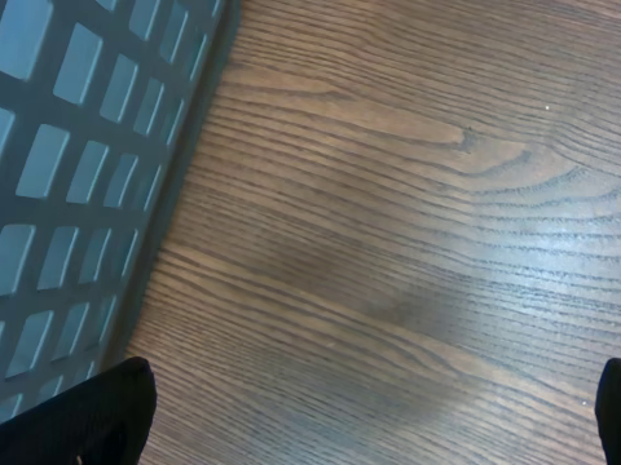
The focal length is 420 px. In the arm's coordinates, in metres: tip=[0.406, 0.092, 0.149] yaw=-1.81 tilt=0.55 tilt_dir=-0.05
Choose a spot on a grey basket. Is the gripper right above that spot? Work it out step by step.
Grey basket: pixel (84, 84)
Going straight down, the gripper lands at: (395, 311)
Offset right in the picture ~ -0.105 m
Offset up in the picture ~ 0.089 m
Picture right, in the arm's axes = (cos(yaw), sin(yaw)) = (cos(-1.81), sin(-1.81)) = (-0.237, -0.972)
Picture up, in the arm's axes = (-sin(yaw), cos(yaw)) = (0.972, -0.237)
Move = offset right * picture right + offset up * picture up = -0.105 * (-0.237, -0.972) + 0.089 * (0.972, -0.237) = (0.111, 0.081) m
New position = tip + move = (0.406, 0.092) + (0.111, 0.081) = (0.517, 0.173) m
Distance to move = sqrt(0.111**2 + 0.081**2) = 0.137 m
Lined up (within 0.02 m)? 0.137 >= 0.02, so no
